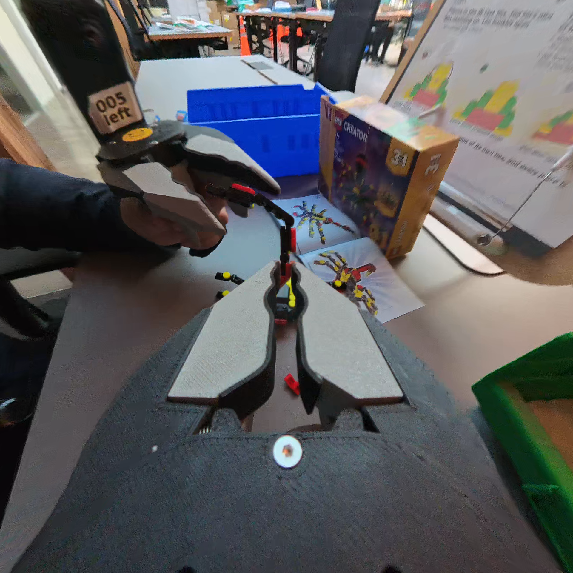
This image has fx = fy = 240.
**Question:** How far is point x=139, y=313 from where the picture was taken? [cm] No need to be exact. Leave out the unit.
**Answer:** 27

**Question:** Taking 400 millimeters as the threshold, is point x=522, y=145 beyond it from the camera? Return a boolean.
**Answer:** False

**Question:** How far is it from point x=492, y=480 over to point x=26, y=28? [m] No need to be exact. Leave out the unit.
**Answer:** 5.90

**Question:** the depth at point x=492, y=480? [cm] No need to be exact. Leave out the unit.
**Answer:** 5

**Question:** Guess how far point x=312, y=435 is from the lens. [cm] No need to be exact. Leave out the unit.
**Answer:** 5

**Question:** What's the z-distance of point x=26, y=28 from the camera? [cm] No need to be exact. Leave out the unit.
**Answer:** 322

